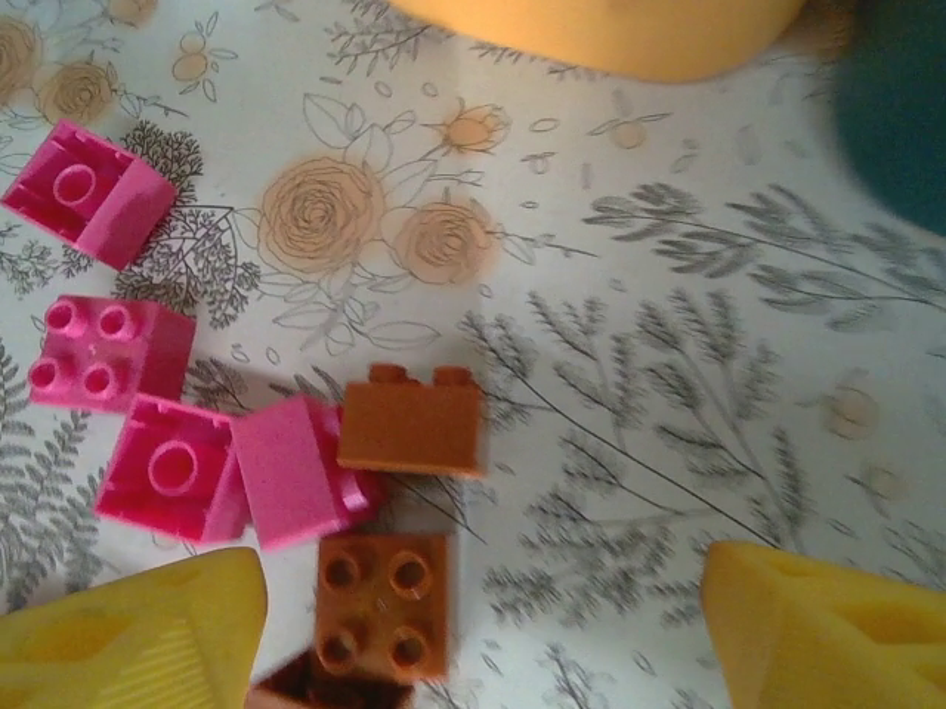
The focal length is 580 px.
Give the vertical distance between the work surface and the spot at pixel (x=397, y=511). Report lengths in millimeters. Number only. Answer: 0
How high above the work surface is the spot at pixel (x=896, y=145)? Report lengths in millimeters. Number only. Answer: 28
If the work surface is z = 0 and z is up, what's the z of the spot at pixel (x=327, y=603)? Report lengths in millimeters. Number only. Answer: 21
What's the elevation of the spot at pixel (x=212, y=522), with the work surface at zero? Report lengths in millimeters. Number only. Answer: 23
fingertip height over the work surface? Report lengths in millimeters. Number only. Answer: 60
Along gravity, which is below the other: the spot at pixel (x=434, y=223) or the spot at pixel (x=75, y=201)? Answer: spot at pixel (x=434, y=223)
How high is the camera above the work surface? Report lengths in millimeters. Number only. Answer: 159
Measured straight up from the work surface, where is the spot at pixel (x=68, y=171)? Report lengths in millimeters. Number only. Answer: 22
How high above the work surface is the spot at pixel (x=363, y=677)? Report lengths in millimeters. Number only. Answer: 20
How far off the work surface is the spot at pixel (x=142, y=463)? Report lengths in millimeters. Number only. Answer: 20
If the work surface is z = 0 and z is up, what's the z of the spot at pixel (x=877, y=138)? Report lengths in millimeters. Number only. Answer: 23
